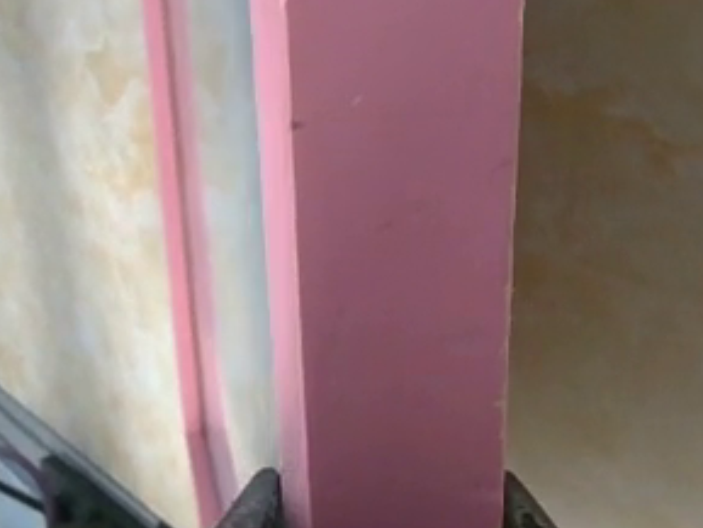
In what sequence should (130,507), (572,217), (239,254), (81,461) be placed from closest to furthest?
(572,217), (239,254), (130,507), (81,461)

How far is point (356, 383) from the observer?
10.4 centimetres

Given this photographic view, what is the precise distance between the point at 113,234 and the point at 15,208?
0.13 meters

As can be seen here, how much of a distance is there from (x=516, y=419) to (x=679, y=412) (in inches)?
2.47

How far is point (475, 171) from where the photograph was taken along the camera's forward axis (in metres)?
0.10

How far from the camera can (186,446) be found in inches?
20.43

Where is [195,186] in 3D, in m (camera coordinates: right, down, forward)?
(-0.063, -0.031, 0.444)

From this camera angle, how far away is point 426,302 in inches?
4.03

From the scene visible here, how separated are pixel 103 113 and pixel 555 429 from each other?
0.943 ft

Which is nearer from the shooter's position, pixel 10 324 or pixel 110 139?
pixel 110 139

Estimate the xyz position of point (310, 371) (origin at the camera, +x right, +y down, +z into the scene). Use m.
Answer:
(-0.004, 0.011, 0.102)

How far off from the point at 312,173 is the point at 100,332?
0.50m

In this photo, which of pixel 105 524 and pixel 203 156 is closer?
pixel 203 156

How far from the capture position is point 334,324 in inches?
3.99

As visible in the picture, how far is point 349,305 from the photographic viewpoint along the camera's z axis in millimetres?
101

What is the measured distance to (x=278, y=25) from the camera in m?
0.10

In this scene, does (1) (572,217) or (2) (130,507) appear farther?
(2) (130,507)

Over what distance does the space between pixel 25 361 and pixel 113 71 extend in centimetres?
28.2

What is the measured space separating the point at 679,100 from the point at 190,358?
295 millimetres

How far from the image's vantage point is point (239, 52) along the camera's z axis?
0.39m

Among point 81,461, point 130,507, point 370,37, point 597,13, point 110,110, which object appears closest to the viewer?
point 370,37

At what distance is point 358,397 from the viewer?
0.10 meters

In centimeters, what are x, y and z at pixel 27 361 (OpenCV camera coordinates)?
(-20.9, 6.4, 69.7)
